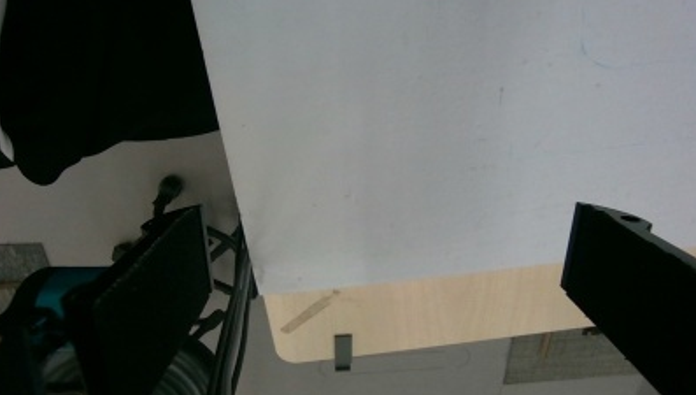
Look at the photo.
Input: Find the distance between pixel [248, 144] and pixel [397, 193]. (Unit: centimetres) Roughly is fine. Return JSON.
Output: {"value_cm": 14}
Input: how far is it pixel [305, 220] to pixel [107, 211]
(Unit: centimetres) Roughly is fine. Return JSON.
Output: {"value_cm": 98}
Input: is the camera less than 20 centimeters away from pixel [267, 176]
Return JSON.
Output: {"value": false}
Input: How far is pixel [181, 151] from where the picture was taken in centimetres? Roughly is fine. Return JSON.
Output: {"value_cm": 104}
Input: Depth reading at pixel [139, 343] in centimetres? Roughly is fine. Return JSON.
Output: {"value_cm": 7}
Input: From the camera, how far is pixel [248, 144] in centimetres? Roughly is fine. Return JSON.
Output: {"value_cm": 32}
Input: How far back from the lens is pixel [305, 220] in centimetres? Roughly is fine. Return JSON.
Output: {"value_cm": 36}
